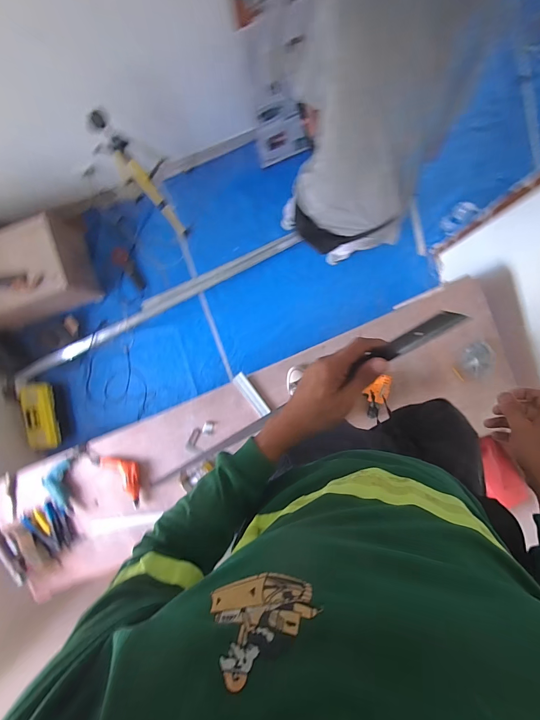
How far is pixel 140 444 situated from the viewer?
1.449 meters

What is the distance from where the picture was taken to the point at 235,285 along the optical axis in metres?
2.080

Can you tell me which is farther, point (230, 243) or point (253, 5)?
point (230, 243)

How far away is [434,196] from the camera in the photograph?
190.6 centimetres

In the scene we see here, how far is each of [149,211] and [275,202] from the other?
0.733 meters

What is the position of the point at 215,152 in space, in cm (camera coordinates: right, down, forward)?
(-30.2, -111.2, 192.8)

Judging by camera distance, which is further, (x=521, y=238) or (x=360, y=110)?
(x=521, y=238)

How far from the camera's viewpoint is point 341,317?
2100 mm

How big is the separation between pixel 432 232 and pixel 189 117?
1422mm

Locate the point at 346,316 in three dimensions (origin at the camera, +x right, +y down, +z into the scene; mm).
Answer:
(472, -254, 2097)

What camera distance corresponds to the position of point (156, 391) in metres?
2.090

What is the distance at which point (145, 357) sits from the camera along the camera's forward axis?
2.114 metres

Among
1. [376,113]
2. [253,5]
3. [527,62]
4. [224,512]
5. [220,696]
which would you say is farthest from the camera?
[527,62]

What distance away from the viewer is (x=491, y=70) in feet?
5.981

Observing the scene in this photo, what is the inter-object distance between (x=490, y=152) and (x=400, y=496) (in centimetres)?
230.0

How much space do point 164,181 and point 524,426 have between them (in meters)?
1.981

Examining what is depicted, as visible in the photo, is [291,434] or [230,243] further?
[230,243]

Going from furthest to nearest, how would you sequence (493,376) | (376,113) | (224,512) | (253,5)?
(493,376), (253,5), (376,113), (224,512)

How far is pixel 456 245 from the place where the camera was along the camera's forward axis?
1735 millimetres

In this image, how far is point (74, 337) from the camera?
6.534 feet

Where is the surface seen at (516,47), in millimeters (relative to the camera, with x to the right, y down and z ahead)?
(1170, -1470, 1758)

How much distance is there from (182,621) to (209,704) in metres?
0.050

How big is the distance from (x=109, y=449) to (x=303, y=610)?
4.918 ft
